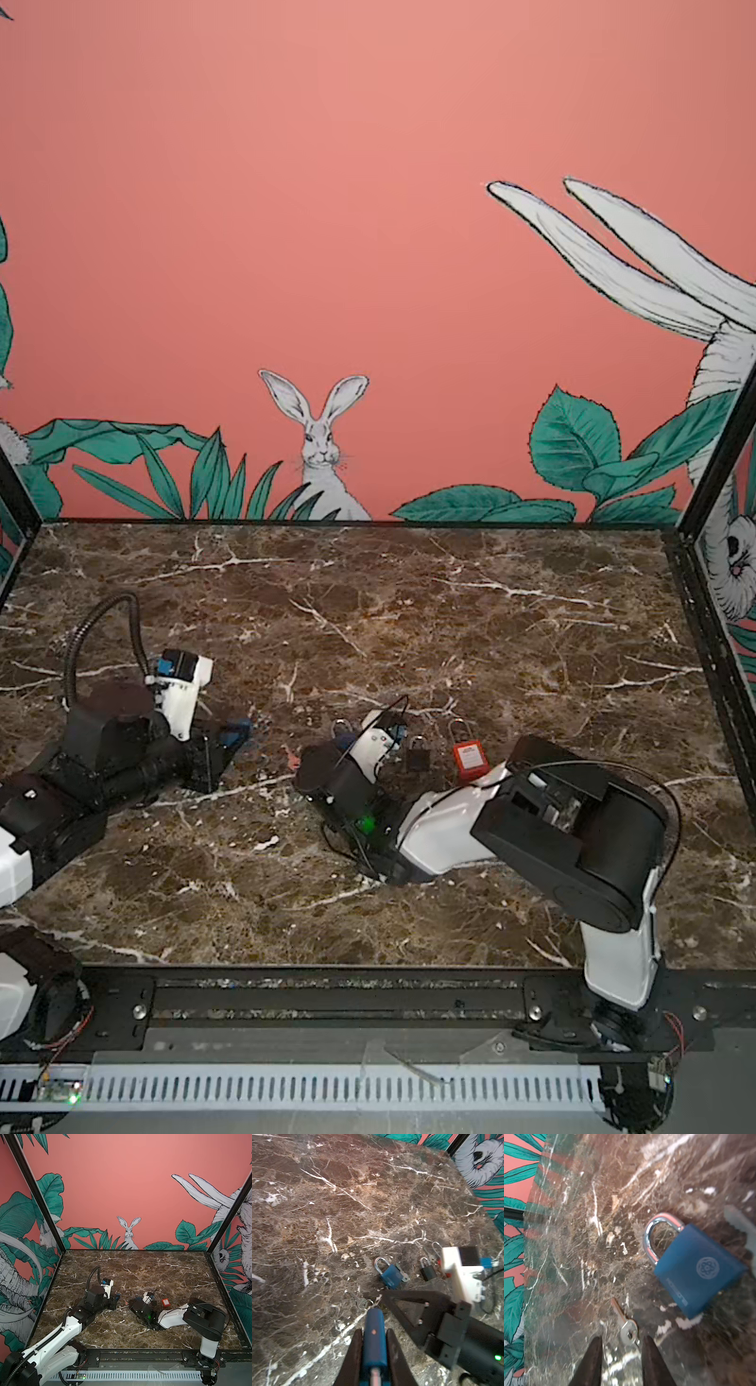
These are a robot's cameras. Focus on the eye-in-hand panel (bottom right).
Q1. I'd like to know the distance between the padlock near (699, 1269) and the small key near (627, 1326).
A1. 8.5 centimetres.

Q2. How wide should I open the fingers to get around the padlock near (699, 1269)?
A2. 3.6 centimetres.

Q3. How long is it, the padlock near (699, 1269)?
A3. 5.9 centimetres.

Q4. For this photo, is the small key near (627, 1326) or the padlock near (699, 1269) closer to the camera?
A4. The padlock.

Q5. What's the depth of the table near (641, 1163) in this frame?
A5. 14.1 centimetres.

